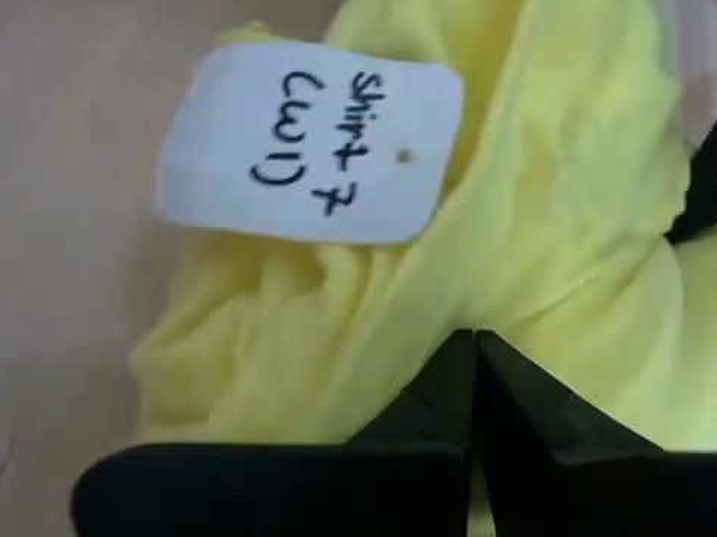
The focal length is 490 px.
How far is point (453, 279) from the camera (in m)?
0.106
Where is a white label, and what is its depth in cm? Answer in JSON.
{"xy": [309, 142], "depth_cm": 9.6}
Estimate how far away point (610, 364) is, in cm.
12.0
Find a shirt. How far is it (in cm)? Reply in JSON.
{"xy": [544, 224], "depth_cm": 12.0}
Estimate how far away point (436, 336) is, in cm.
10.4
